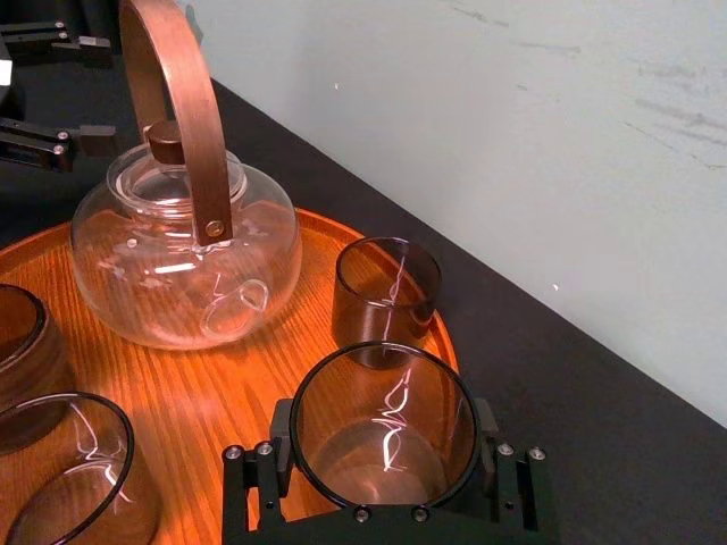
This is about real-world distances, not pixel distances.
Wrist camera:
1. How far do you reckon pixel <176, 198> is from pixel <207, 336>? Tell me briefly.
I get 8.1 centimetres.
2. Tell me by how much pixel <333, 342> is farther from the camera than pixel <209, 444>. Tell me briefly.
Pixel <333, 342> sits 6.4 centimetres further back.
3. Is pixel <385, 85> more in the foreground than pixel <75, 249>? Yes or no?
No
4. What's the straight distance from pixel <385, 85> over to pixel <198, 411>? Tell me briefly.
Around 33.2 centimetres.
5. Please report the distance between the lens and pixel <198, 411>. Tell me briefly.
I'd estimate 25.5 centimetres.
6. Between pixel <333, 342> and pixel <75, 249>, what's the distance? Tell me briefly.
That's roughly 16.5 centimetres.
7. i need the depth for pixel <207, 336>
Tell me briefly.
Around 26.0 centimetres.
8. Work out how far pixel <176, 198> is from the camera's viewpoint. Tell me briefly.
Close to 24.9 centimetres.
